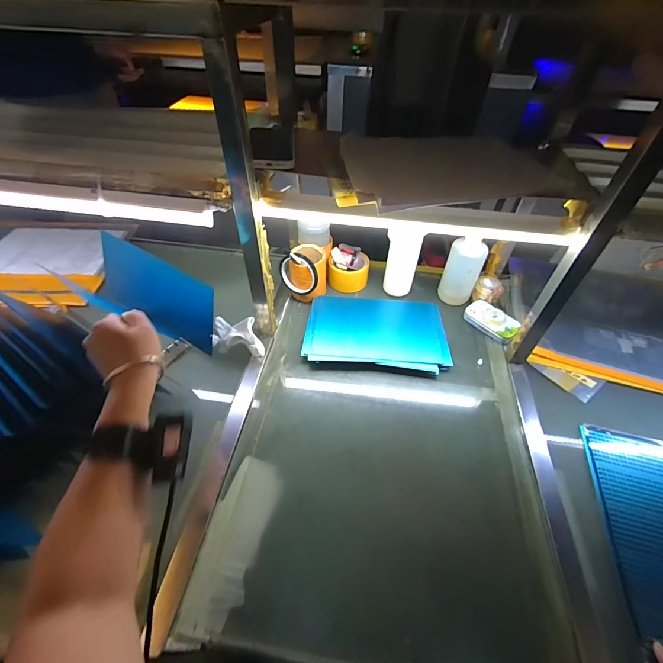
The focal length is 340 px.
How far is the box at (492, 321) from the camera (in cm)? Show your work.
Opposite edges: (467, 305), (514, 336)
True span ≈ 12.4 cm
Span in the image = √((514 - 467)² + (336 - 305)²) = 56 px
Distance from the camera = focal length × true span / span in the image = 340 × 12.4 / 56 = 75.3 cm
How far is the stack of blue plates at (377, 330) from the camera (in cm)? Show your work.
Opposite edges: (305, 328), (448, 343)
True span ≈ 30.4 cm
Span in the image = √((448 - 305)² + (343 - 328)²) = 144 px
Distance from the camera = focal length × true span / span in the image = 340 × 30.4 / 144 = 71.8 cm
